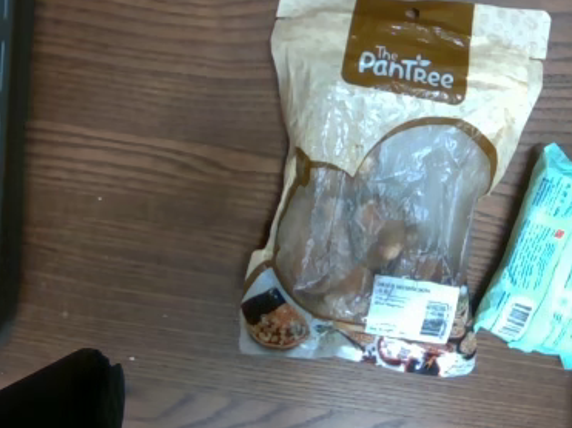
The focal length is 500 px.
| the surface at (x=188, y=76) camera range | 312 millimeters |
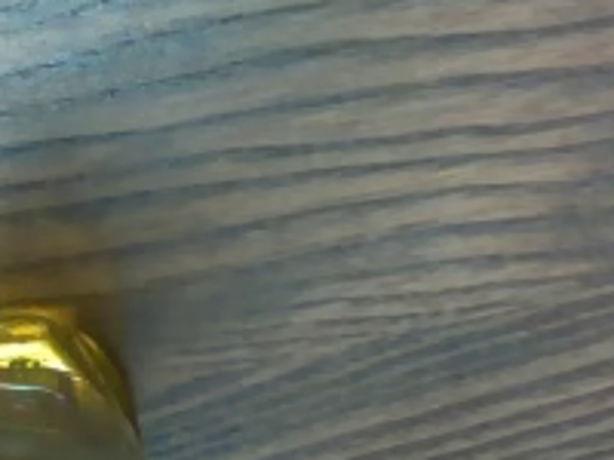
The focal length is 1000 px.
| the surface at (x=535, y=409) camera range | 209 millimeters |
